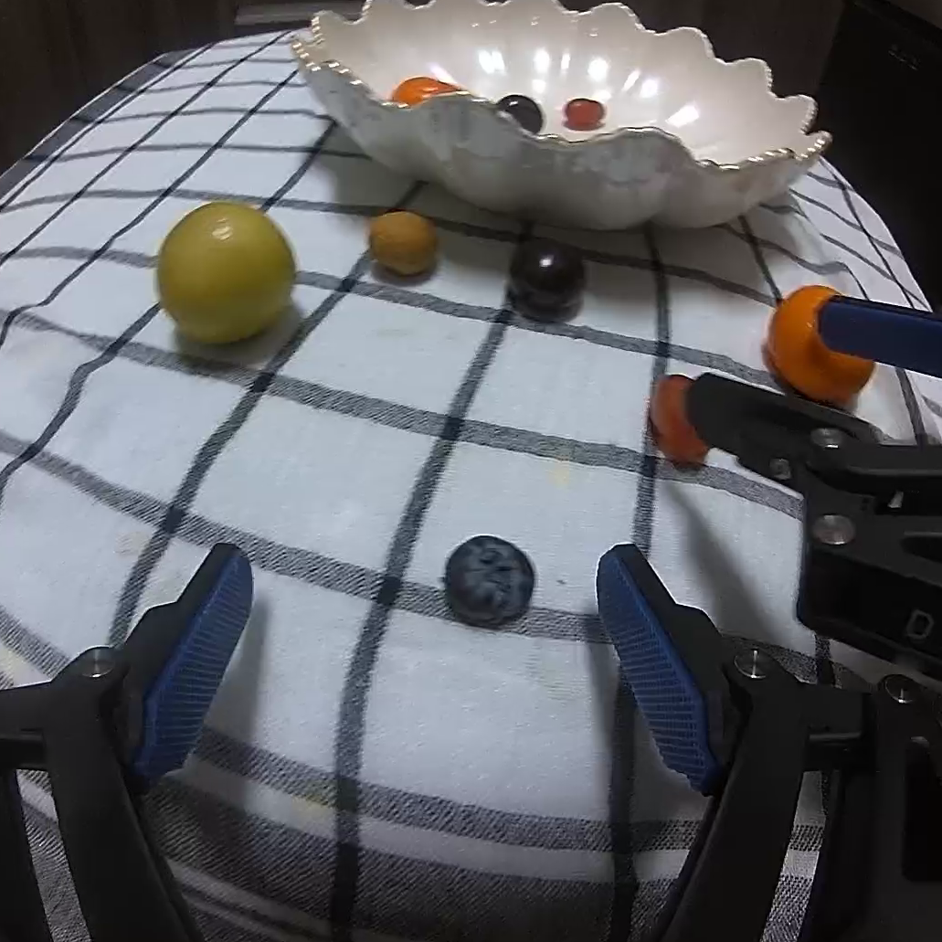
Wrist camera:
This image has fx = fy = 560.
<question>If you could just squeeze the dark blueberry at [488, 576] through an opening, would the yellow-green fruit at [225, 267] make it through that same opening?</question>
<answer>no</answer>
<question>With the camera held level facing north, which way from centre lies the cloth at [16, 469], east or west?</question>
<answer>west</answer>
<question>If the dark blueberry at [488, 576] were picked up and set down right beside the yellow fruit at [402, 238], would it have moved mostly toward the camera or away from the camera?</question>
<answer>away from the camera</answer>
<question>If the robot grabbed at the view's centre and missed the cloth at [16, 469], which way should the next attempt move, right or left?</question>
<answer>left</answer>
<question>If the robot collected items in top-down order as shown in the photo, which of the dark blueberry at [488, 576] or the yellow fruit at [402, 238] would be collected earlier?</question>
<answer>the yellow fruit</answer>
